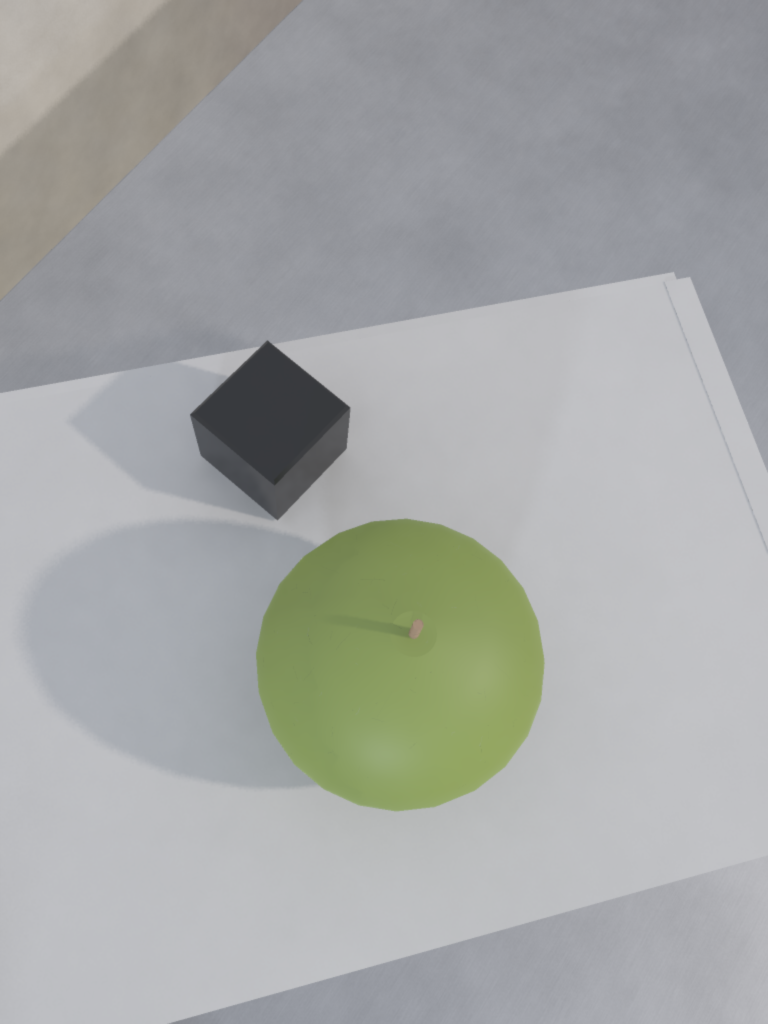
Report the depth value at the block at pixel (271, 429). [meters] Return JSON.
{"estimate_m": 0.292}
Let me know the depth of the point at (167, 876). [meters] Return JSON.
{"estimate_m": 0.281}
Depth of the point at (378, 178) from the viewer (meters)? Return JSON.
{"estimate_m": 0.567}
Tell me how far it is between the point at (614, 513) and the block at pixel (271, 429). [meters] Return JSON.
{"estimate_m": 0.120}
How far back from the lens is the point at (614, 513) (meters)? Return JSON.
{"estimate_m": 0.329}
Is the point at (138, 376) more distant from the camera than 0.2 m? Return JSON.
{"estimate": true}
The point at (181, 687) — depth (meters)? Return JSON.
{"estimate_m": 0.299}
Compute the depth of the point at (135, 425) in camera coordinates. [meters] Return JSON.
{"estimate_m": 0.327}
